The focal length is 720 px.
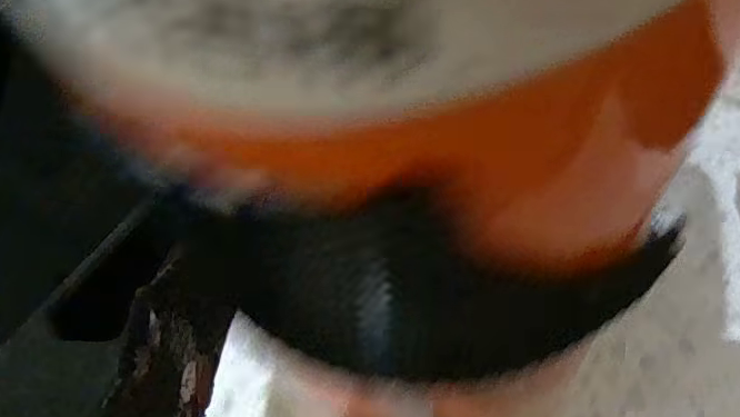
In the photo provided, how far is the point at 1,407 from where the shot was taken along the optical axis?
0.073 meters

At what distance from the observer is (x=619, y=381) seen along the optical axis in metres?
0.142

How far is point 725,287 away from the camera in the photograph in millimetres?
148

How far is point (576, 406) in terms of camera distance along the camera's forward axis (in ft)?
0.463

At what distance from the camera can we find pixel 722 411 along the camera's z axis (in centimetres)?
13.6

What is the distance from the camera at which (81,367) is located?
0.076 m

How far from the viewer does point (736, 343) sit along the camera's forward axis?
5.60 inches

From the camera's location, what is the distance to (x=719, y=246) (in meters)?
0.153

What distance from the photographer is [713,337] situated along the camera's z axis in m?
0.143
